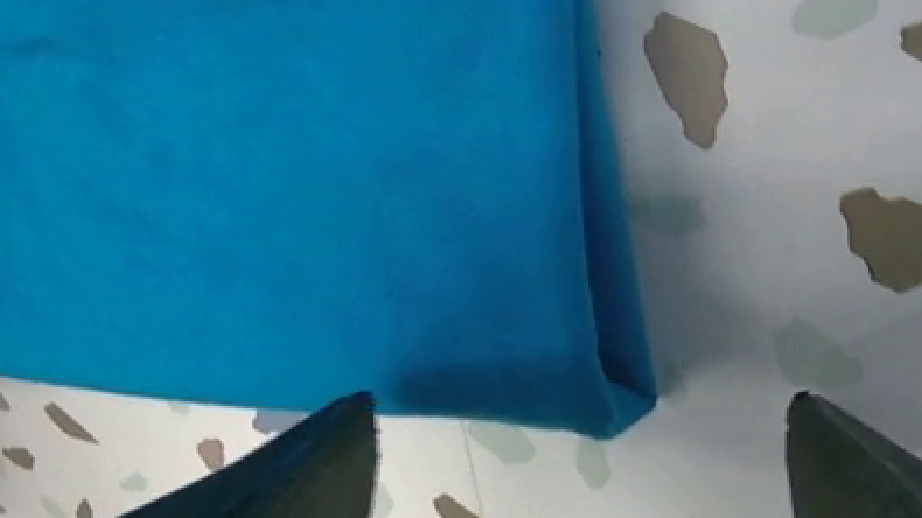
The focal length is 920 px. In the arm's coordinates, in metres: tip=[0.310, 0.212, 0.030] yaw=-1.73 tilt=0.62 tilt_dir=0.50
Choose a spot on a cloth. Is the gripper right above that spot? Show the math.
Cloth: pixel (213, 106)
Spot straight below the gripper: (601, 395)
Offset right in the picture ~ -0.080 m
Offset up in the picture ~ 0.043 m
Picture right, in the arm's axes = (cos(yaw), sin(yaw)) = (cos(-1.73), sin(-1.73)) = (-0.159, -0.987)
Picture up, in the arm's axes = (-sin(yaw), cos(yaw)) = (0.987, -0.159)
Move = offset right * picture right + offset up * picture up = -0.080 * (-0.159, -0.987) + 0.043 * (0.987, -0.159) = (0.055, 0.072) m
Goal = tip + move = (0.310, 0.212) + (0.055, 0.072) = (0.365, 0.284) m
Distance to move = sqrt(0.055**2 + 0.072**2) = 0.091 m
Lined up (within 0.02 m)? 0.091 >= 0.02, so no
